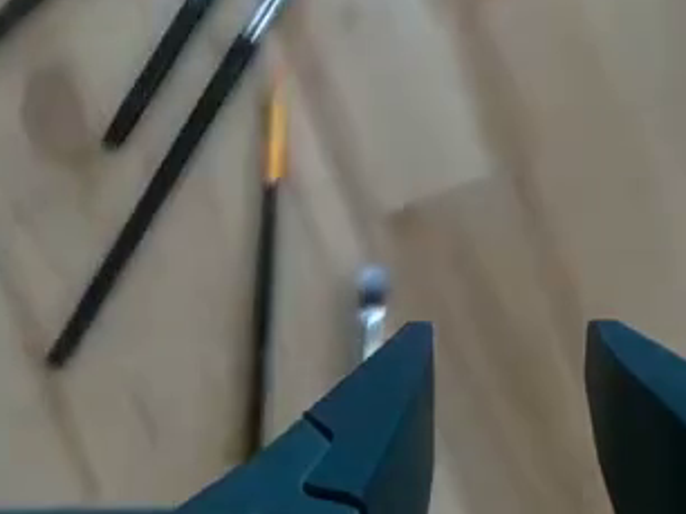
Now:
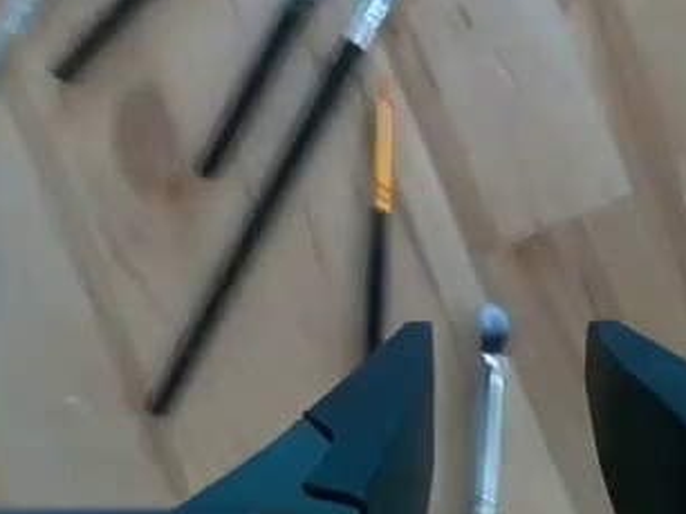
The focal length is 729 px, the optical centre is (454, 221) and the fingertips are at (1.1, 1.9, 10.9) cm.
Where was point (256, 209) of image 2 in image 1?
[156, 180]
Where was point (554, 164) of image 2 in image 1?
[427, 147]
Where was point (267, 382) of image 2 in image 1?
[164, 335]
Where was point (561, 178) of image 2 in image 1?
[433, 159]
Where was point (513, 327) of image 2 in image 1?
[389, 286]
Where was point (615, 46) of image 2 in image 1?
[481, 50]
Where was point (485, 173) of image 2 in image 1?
[367, 153]
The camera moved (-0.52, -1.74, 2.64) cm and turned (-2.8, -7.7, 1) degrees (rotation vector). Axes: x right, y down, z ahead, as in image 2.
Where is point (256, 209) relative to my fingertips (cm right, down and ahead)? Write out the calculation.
Match in image 1: (156, 180)
Lens distortion: small
Without the rotation = (156, 180) rotated by (2.8, 7.7, -1) degrees = (263, 151)
Disparity in y = 151 - 209 = -58 px
Pixels from centre = 151 - 221 = -70 px
Depth = (focal length · move down - pixels from centre · move ahead) / disparity = (729 · (-1.74) - (-70) · 2.64) / (-58) = (-1268.46 - (-184.8)) / (-58) = -1083.66 / (-58) = 18.7 cm
Right of the camera = (x - centre x) · depth / focal length = (256 - 454) · 18.7 / 729 = -5.1 cm
Down from the camera = (y - centre y) · depth / focal length = (209 - 221) · 18.7 / 729 = -0.3 cm
Offset = (right, down, depth) - fingertips = (-5.1, -0.3, 18.7) - (1.1, 1.9, 10.9) = (-6.2, -2.2, 7.8) cm
If I closed now, would that point be between the fingertips? no
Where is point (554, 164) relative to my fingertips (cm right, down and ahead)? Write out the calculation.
Match in image 1: (427, 147)
Lens distortion: small
Without the rotation = (427, 147) rotated by (2.8, 7.7, -1) degrees = (524, 110)
Disparity in y = 110 - 164 = -54 px
Pixels from centre = 110 - 221 = -111 px
Depth = (focal length · move down - pixels from centre · move ahead) / disparity = (729 · (-1.74) - (-111) · 2.64) / (-54) = (-1268.46 - (-293.04)) / (-54) = -975.42 / (-54) = 18.1 cm
Right of the camera = (x - centre x) · depth / focal length = (554 - 454) · 18.1 / 729 = 2.5 cm
Down from the camera = (y - centre y) · depth / focal length = (164 - 221) · 18.1 / 729 = -1.4 cm
Offset = (right, down, depth) - fingertips = (2.5, -1.4, 18.1) - (1.1, 1.9, 10.9) = (1.4, -3.3, 7.2) cm
If I closed now, would that point be between the fingertips? no
